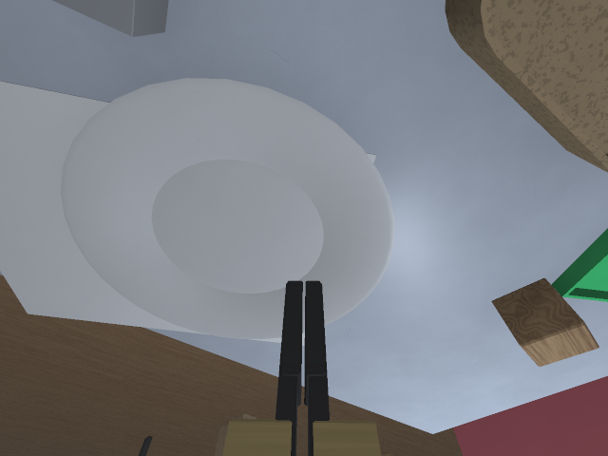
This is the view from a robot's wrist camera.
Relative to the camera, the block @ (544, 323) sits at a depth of 0.203 metres.
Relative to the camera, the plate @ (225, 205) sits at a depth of 0.178 metres.
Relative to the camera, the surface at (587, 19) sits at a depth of 0.121 metres.
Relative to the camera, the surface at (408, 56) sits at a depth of 0.133 metres.
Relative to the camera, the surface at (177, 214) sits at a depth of 0.182 metres.
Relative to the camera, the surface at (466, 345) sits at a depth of 0.280 metres.
